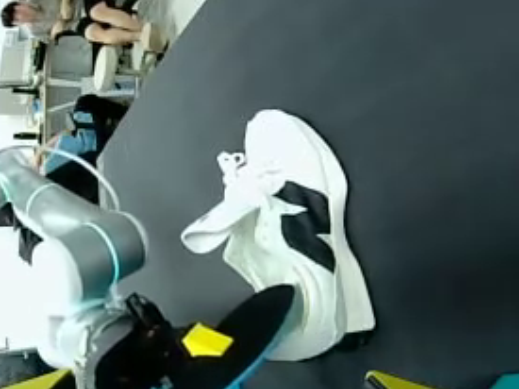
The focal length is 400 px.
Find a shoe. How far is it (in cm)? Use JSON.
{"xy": [276, 219], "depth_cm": 39.1}
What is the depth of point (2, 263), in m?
2.891
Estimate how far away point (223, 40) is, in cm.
61.7
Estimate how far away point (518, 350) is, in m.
0.256
